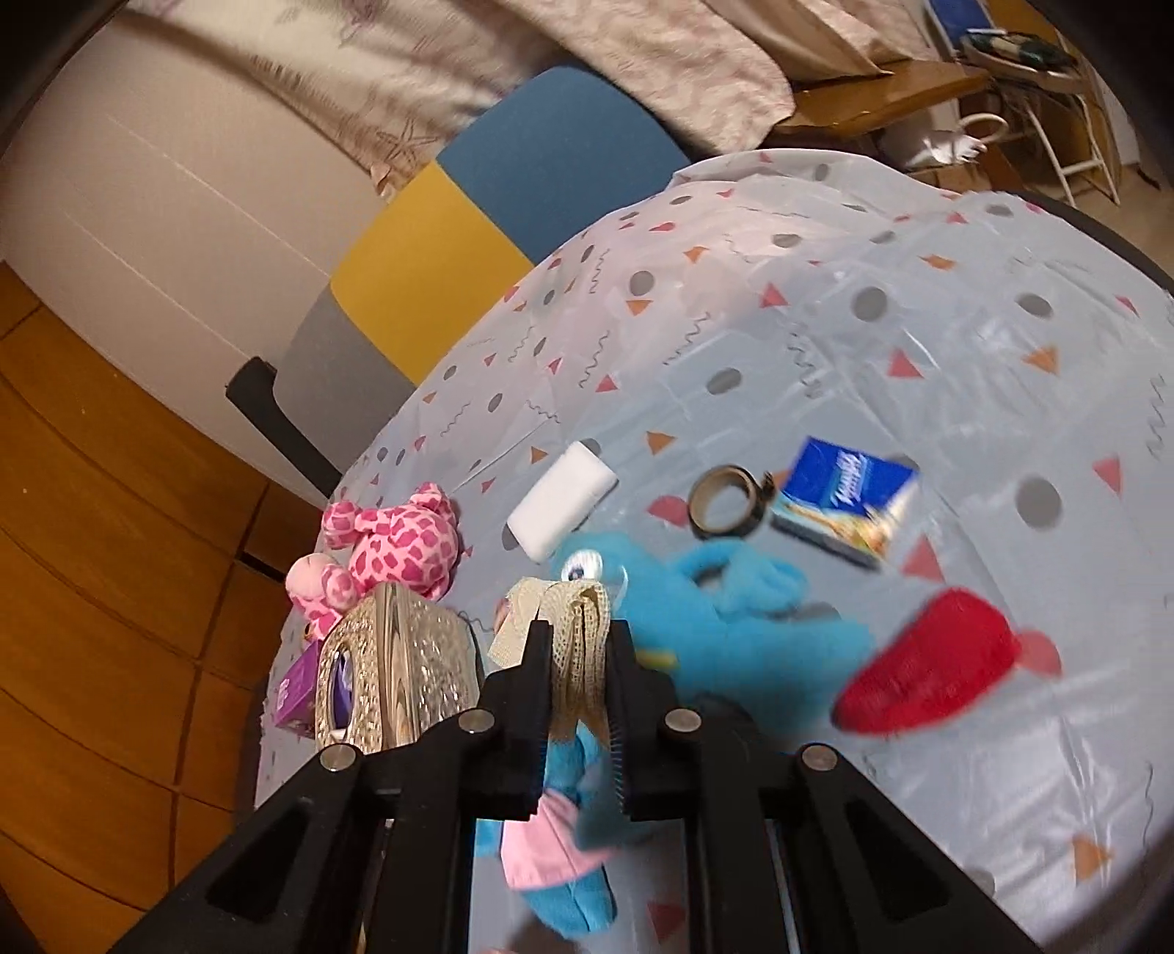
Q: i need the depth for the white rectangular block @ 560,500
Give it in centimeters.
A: Approximately 35.5 cm
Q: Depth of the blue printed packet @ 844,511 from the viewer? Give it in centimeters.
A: Approximately 19.7 cm
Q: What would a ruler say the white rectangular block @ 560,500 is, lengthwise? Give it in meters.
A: Approximately 0.094 m
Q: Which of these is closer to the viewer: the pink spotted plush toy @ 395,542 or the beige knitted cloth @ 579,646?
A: The beige knitted cloth
